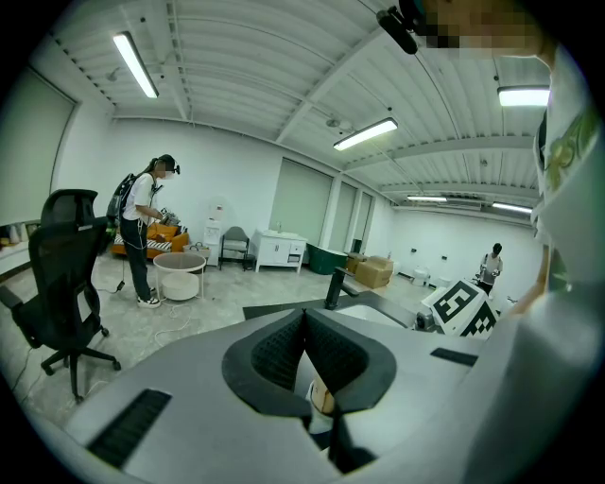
1. What's the difference between how far the spot at pixel 362,228 is and how far the spot at pixel 383,268 is from the camera? A rough figure will do. Use a full sentence.
Relative to the camera, the spot at pixel 362,228 is deeper than the spot at pixel 383,268 by 1.6 meters.
2. How far off is the spot at pixel 362,228 from the spot at pixel 224,320? A rough figure will do. Use a full sentence.
The real-world distance between the spot at pixel 224,320 and the spot at pixel 362,228 is approximately 4.9 meters.
3. Of the spot at pixel 242,199 and the spot at pixel 224,320, which is a longer way from the camera? Use a full sentence.
Between the spot at pixel 242,199 and the spot at pixel 224,320, the more distant from the lens is the spot at pixel 242,199.
4. Which one is closer up, the spot at pixel 286,177 or the spot at pixel 220,288? Use a full sentence.
Measured from the camera, the closer of the spot at pixel 286,177 and the spot at pixel 220,288 is the spot at pixel 220,288.
5. Need depth of the spot at pixel 244,302 from the camera. A rough figure will do. Use a full sentence.
The distance between the lens and the spot at pixel 244,302 is 1.8 meters.
6. How much is the distance from the spot at pixel 220,288 to the spot at pixel 244,302? A rough figure will do. Use a full sentence.
The vector from the spot at pixel 220,288 to the spot at pixel 244,302 has a length of 0.5 meters.
7. How far does the spot at pixel 242,199 sit from the spot at pixel 286,177? A rough figure will do. Use a full sentence.
Between the spot at pixel 286,177 and the spot at pixel 242,199, the distance is 1.2 meters.
